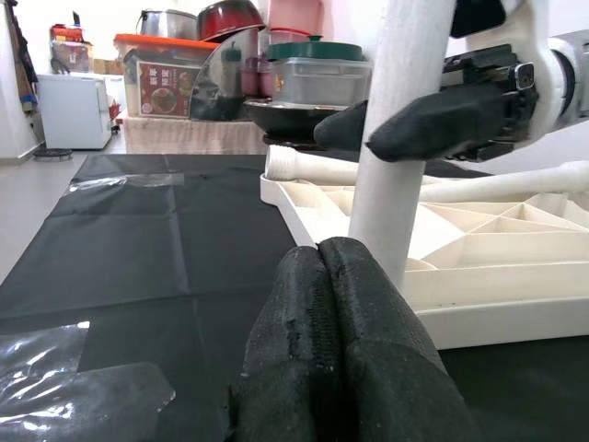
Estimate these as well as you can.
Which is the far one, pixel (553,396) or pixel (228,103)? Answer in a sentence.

Pixel (228,103) is farther.

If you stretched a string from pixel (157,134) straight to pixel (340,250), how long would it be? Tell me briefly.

Roughly 1.24 m in a straight line.

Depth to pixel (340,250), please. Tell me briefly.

Around 0.09 m.

